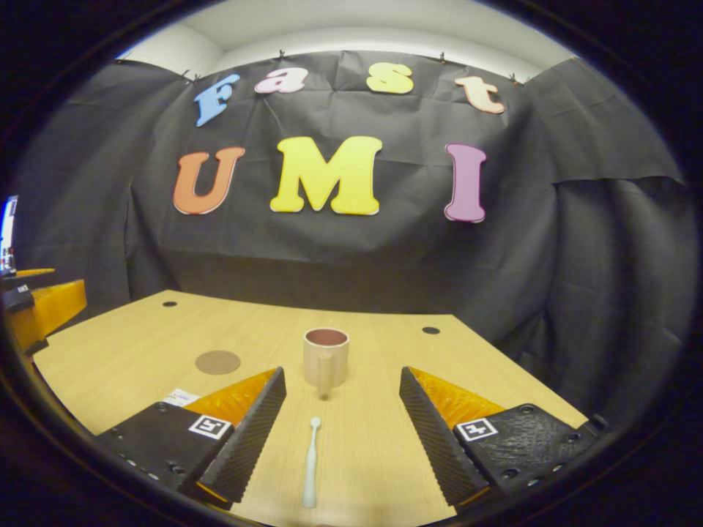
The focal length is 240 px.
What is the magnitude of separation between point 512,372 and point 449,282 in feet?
1.39

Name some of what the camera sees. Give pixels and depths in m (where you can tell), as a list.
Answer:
- cup (325, 356): 0.306 m
- coaster (217, 361): 0.374 m
- toothpaste (181, 397): 0.238 m
- pale toothbrush (311, 462)

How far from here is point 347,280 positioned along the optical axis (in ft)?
2.46

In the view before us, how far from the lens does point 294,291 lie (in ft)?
2.49

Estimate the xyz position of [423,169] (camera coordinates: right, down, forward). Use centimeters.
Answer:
(23.7, -35.2, 68.7)

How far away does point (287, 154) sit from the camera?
70.6 centimetres

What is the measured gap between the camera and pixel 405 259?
0.73 meters

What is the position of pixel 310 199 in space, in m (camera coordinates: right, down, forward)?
(-0.130, -0.234, 0.720)

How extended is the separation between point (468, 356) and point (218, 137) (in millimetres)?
1174

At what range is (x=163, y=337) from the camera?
406 millimetres

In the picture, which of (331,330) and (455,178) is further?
(455,178)

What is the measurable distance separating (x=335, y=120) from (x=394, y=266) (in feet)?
2.06

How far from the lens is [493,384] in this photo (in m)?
0.34

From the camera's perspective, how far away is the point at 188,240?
28.07 inches

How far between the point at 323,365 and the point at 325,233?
0.51 meters

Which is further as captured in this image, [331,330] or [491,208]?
[491,208]

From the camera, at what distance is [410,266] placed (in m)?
0.74

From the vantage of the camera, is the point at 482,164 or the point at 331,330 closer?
the point at 331,330
